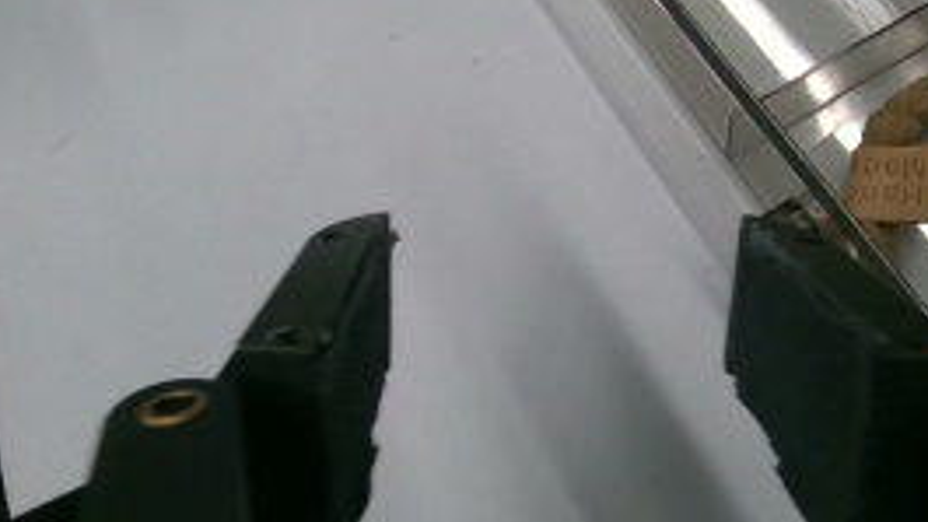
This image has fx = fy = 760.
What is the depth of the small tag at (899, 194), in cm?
13.8
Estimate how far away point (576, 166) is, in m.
0.160
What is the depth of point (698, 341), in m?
0.141
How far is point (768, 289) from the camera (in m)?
0.083
